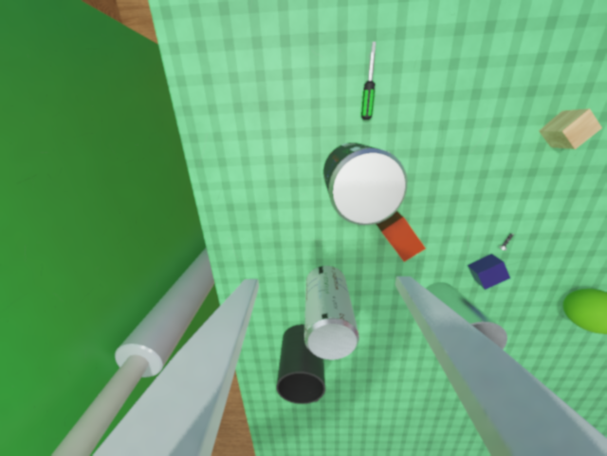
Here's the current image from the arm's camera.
Which of these is closer to the viewer: the bolt at pixel (505, 242) or the can at pixel (364, 182)?
the can

How far is the bolt at pixel (505, 242) to the spot at pixel (192, 70)?
around 48.8 cm

What distance separates the block at pixel (401, 236) from the camera?
around 30.2 cm

Can you measure the spot at pixel (573, 252) to the block at pixel (401, 236)?
around 29.6 cm

I need the depth offset of the mug at pixel (299, 363) relative to the spot at pixel (192, 70), please.
around 7.9 cm

Can you tell how much farther the camera is from the spot at pixel (573, 252) than from the spot at pixel (268, 37)?
around 9.6 cm

Please report the distance between the lens and the screwdriver at pixel (369, 87).
around 26.8 cm

